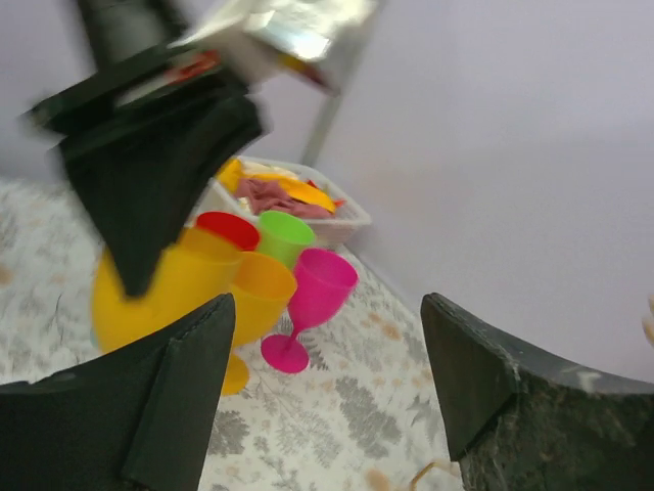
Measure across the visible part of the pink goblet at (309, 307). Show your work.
Actual size ≈ 18.3 cm
Opposite edges: (278, 369), (336, 254)
Size in pixels = √((336 − 278)² + (369 − 254)²) = 129 px
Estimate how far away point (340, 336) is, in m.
0.686
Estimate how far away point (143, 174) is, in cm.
20.5
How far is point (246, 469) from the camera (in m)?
0.428
